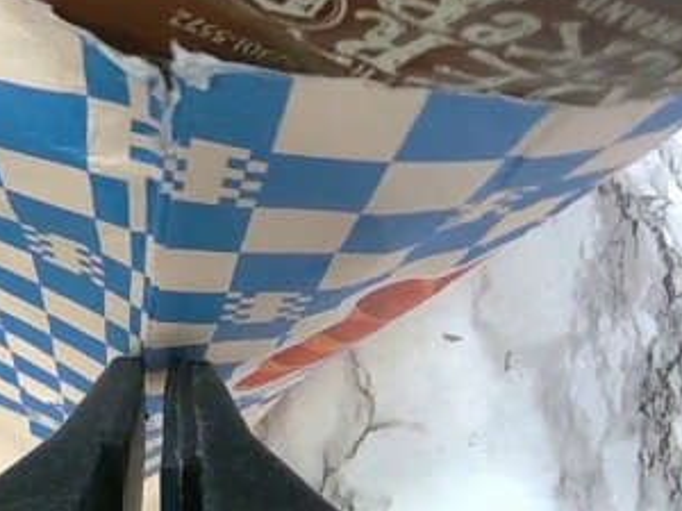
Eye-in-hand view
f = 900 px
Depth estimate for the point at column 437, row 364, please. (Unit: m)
0.309 metres
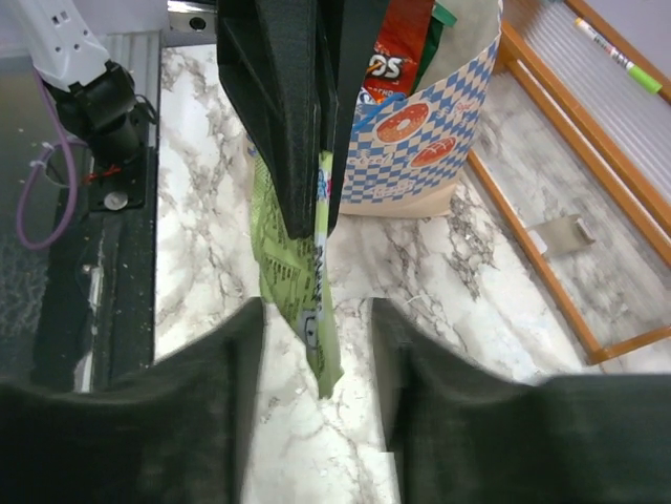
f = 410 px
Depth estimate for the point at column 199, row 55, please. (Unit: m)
0.709 metres
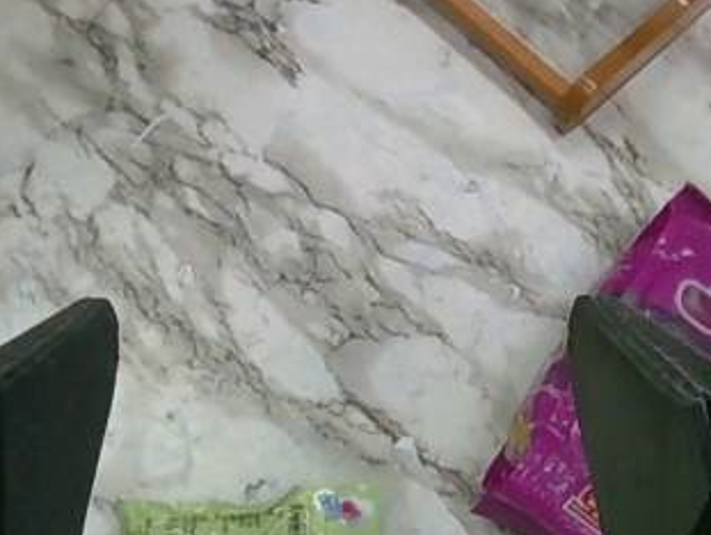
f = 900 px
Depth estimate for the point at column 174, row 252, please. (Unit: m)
0.413 metres
